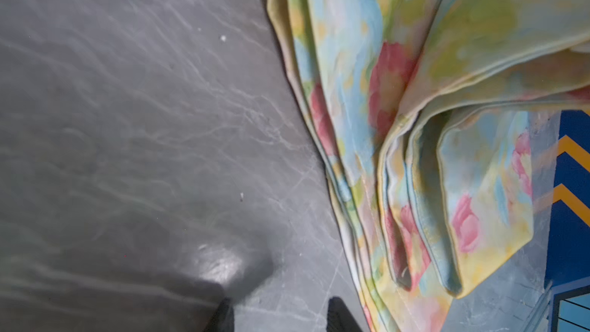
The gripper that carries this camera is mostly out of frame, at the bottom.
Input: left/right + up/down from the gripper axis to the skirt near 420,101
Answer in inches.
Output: Move the gripper 2.3 inches right and 2.5 inches up.
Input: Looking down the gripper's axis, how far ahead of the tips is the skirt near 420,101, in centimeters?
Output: 4.6 centimeters forward.
